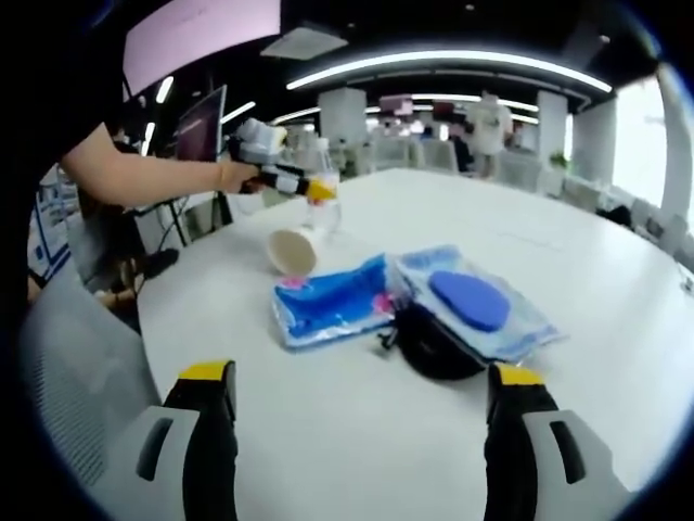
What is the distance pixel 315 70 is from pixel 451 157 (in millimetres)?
3669

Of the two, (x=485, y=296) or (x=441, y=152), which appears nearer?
(x=485, y=296)

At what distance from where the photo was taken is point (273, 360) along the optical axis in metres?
0.195

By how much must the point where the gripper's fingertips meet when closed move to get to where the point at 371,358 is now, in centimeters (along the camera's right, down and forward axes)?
(0.1, 2.9, 6.8)

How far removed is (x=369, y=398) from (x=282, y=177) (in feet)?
1.061

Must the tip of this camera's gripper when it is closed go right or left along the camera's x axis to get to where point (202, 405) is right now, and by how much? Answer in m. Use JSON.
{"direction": "left", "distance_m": 0.067}

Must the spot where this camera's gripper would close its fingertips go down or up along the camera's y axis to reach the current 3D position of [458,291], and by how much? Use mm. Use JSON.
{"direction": "up", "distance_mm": 28}

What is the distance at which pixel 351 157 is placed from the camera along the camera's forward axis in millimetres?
3544

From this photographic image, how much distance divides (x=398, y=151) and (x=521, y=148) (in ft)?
11.142

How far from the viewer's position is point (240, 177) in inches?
13.27

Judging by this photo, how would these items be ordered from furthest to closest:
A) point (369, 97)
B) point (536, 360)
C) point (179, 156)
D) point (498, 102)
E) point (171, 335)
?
point (369, 97), point (498, 102), point (179, 156), point (171, 335), point (536, 360)

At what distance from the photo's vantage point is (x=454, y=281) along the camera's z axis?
24.2 centimetres

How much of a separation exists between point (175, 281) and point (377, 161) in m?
2.895

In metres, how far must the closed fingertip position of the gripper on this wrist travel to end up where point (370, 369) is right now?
0.068

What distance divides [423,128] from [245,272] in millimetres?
3688

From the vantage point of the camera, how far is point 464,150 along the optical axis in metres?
2.011

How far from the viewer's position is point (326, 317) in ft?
0.765

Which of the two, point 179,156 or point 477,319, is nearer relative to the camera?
point 477,319

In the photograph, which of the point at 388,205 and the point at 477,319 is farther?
the point at 388,205

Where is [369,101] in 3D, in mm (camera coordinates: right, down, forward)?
(278, -3892, 4489)

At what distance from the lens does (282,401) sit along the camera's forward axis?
15.9 cm

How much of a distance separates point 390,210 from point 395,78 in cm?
552.6

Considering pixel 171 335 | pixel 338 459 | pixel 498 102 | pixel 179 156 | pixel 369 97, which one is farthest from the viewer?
pixel 369 97

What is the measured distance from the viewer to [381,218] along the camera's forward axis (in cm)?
48.5

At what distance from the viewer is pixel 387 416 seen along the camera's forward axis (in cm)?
14.6

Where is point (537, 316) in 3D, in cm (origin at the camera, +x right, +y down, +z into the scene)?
(17.6, 5.0, 17.1)

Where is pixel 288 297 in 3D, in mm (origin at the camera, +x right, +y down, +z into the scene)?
(-70, 34, 228)
